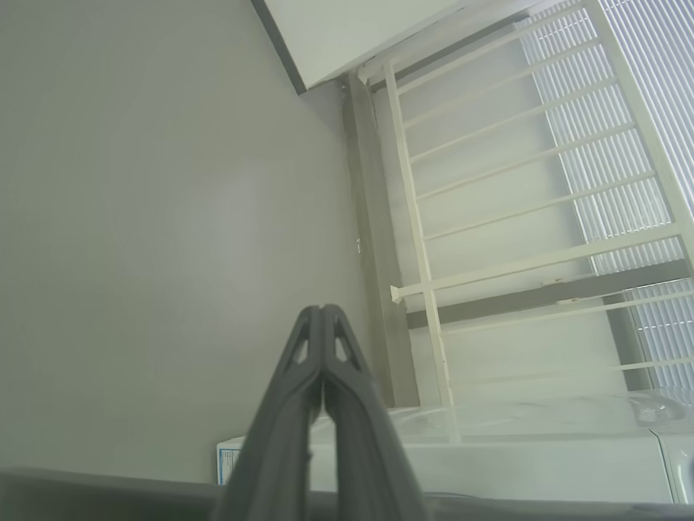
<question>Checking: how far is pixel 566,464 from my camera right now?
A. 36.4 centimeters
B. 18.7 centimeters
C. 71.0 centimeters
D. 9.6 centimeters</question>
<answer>A.</answer>
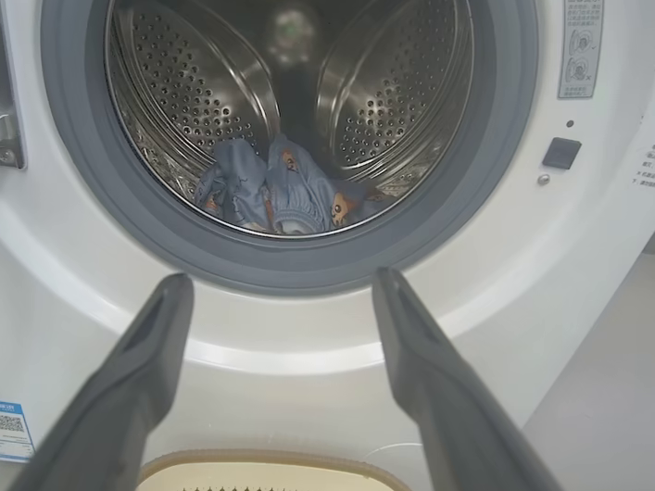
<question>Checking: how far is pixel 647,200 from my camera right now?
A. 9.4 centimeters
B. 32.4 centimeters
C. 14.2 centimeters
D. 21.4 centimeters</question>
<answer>B.</answer>
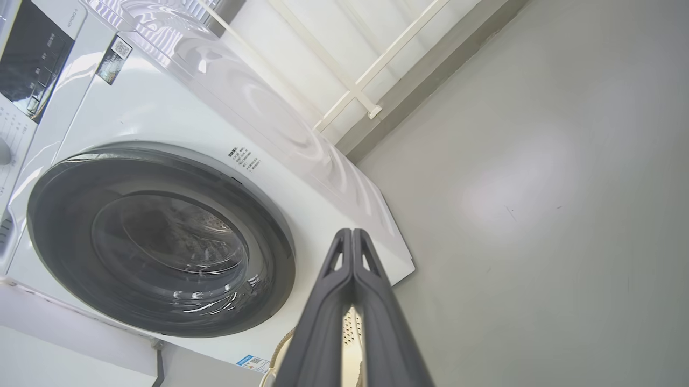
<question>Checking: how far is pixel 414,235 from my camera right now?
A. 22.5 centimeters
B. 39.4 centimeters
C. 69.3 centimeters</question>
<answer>C.</answer>
